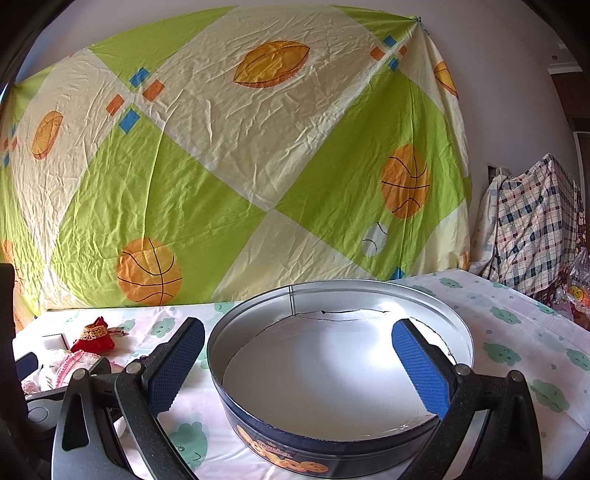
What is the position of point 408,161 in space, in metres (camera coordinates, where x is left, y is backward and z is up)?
(-0.240, -0.421, 0.202)

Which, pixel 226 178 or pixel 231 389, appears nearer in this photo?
pixel 231 389

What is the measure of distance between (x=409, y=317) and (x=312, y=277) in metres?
0.220

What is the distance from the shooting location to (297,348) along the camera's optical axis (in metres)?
0.277

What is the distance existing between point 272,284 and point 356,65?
0.503m

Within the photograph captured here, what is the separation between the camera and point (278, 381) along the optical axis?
22.1cm

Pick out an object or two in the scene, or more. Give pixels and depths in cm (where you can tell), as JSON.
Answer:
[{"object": "pouch", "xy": [94, 338]}, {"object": "round blue tin", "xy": [280, 449], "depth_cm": 10.7}]

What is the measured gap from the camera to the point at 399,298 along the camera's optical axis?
0.302 m

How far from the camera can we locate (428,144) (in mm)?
421

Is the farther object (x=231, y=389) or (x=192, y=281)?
(x=192, y=281)

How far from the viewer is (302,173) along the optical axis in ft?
1.261

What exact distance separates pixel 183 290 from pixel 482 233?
0.771 metres

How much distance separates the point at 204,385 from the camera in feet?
0.711

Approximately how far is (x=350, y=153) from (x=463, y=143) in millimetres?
331

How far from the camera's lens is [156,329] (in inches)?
12.97

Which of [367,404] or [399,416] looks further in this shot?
[367,404]

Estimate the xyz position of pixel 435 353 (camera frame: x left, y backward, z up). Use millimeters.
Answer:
(-57, -74, -41)

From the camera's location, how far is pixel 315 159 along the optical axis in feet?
1.252
